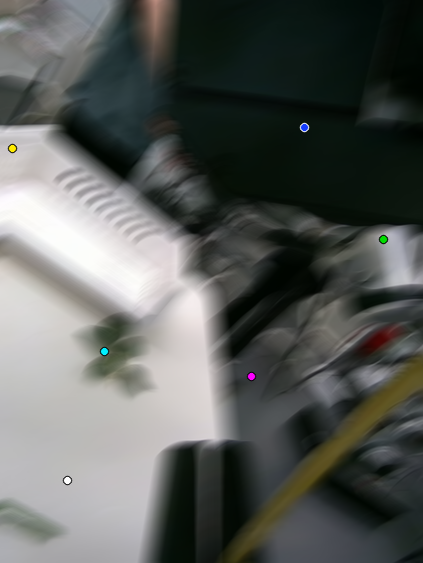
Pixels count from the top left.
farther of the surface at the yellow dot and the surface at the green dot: the surface at the yellow dot
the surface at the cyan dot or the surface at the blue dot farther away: the surface at the cyan dot
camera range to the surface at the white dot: 13 in
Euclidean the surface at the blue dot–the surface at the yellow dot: 25 in
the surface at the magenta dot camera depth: 106 in
